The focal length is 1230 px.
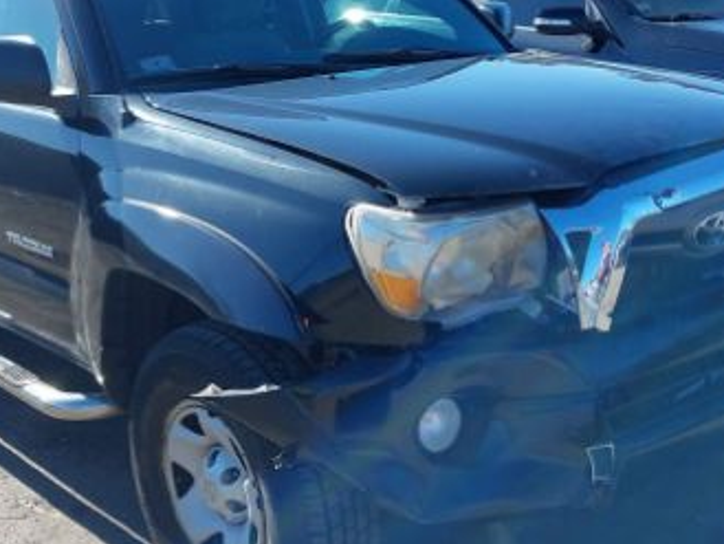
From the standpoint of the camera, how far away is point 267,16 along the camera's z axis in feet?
13.9

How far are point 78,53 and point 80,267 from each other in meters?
0.68

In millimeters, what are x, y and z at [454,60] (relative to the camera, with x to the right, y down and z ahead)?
(318, -730, 4253)

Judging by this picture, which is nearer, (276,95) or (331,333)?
(331,333)

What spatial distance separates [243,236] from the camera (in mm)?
3056

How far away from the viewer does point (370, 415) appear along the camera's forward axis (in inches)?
109

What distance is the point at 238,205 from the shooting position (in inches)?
122

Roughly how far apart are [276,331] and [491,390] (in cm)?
53

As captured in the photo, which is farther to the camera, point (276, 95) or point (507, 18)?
point (507, 18)

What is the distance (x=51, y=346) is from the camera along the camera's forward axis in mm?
4115

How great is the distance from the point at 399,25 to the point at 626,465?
6.89ft

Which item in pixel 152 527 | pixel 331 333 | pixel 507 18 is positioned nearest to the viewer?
pixel 331 333

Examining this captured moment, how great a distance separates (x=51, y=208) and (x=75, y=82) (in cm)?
40

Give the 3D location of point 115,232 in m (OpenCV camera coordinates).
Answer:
(-0.70, -0.11, 3.48)

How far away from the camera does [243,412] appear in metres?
2.96

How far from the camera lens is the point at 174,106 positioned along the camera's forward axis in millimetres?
3545

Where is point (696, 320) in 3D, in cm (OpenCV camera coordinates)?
(84, 12, 313)

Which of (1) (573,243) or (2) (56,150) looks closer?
(1) (573,243)

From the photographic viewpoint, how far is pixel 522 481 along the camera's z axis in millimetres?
2850

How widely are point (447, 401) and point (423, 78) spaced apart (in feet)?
4.50

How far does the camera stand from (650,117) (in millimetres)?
3354

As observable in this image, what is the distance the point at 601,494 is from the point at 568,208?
67 cm

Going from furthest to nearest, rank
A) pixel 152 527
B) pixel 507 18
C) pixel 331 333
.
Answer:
pixel 507 18 → pixel 152 527 → pixel 331 333
